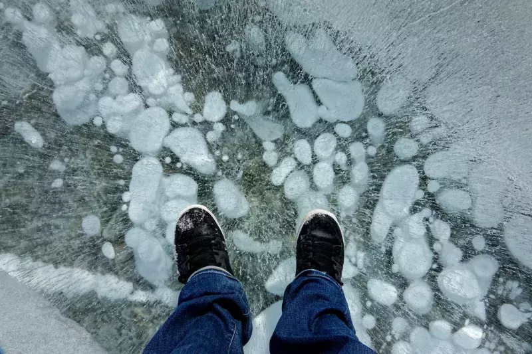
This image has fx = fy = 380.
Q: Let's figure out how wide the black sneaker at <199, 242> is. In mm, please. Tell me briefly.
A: The width of the black sneaker at <199, 242> is 122mm.
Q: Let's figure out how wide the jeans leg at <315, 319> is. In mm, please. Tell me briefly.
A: The width of the jeans leg at <315, 319> is 189mm.
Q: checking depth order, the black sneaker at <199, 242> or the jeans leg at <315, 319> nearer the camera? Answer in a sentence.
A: Weighing the black sneaker at <199, 242> against the jeans leg at <315, 319> for camera distance, the nearer is the jeans leg.
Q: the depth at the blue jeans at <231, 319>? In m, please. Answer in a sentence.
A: The blue jeans at <231, 319> appears at a camera distance of 0.787m.
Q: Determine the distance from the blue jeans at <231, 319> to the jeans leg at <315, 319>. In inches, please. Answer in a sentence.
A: The estimated distance from the jeans leg at <315, 319> to the blue jeans at <231, 319> is 6.8in.
